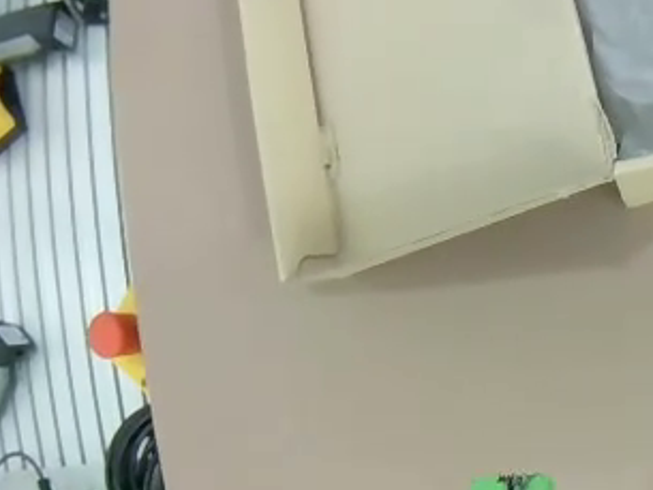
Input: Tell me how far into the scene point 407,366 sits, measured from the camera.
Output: Roughly 464 mm.
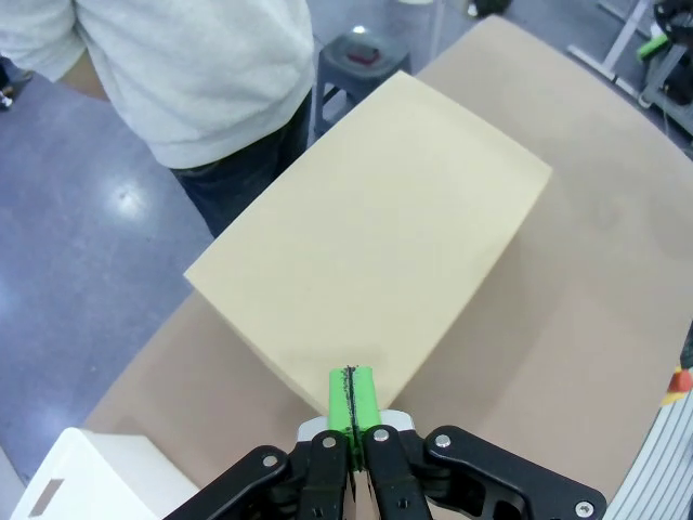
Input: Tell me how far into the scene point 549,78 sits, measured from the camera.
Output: Roughly 589 mm.
